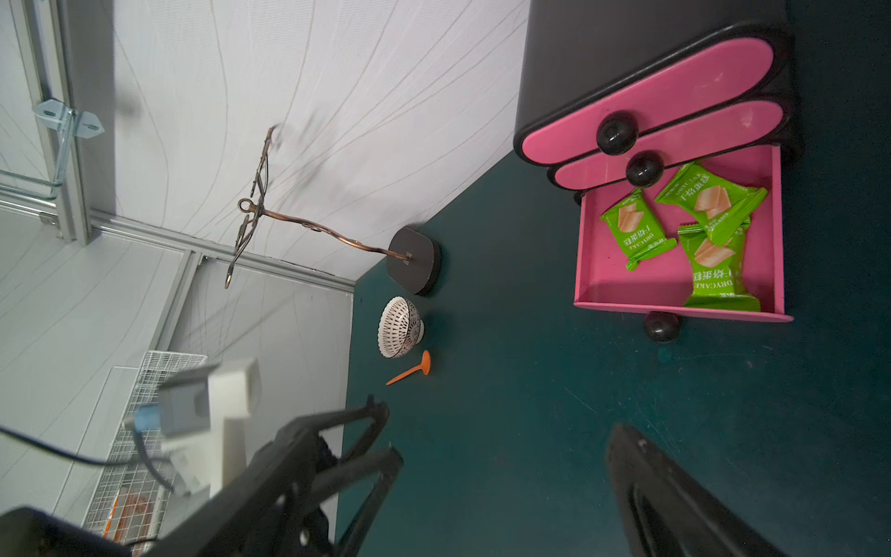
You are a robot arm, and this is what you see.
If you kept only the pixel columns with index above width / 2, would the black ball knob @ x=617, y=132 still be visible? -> yes
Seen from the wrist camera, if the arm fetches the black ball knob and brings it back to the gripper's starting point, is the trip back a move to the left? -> yes
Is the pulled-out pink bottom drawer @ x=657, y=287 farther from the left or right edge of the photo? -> left
